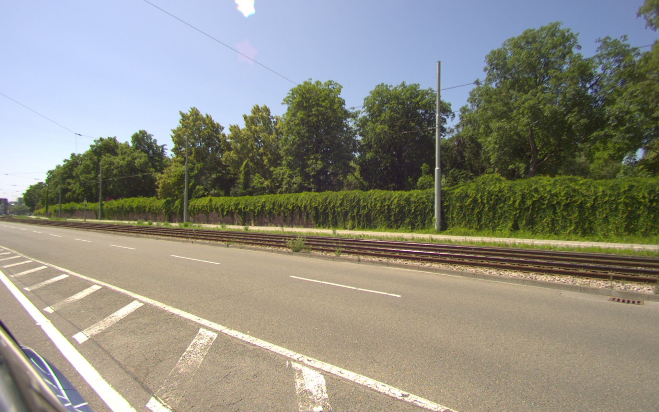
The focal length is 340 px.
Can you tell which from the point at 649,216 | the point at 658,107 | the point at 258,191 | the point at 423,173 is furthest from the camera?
the point at 258,191

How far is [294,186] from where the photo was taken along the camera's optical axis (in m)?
31.3

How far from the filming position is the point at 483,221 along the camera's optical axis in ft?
64.5

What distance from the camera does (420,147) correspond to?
32.1 m

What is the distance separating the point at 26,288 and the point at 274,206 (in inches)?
974

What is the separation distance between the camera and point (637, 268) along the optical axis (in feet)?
31.9

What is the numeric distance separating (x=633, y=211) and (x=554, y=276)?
11265 millimetres

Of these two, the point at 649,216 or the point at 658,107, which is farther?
the point at 658,107

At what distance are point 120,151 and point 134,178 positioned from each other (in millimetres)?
6772

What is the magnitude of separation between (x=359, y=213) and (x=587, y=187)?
13.4m

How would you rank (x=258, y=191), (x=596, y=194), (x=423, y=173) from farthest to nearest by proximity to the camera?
(x=258, y=191)
(x=423, y=173)
(x=596, y=194)

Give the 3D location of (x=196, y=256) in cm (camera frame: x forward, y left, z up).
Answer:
(1186, 444, -175)

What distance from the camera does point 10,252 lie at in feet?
42.8

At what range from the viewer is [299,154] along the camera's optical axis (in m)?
33.4

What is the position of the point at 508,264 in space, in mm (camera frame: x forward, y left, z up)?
(10553, -5681, -1772)

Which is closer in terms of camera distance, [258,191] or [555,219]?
[555,219]

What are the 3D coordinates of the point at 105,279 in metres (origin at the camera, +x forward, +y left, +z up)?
(7.46, 4.77, -1.58)

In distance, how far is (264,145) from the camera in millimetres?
43784

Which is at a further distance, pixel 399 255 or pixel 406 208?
pixel 406 208

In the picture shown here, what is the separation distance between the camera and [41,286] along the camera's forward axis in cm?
695

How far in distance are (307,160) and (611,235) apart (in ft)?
76.0

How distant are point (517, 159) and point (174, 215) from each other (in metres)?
39.0

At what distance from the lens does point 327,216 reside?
27.5 meters
